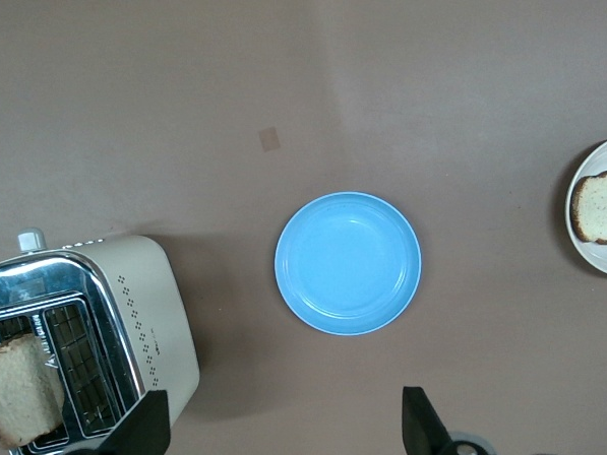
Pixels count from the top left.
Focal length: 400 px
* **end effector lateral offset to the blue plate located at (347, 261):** Right by 2.2 inches.
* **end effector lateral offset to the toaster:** Left by 7.8 inches.
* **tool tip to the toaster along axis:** 8.6 inches.
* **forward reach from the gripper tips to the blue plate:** 15.2 inches.
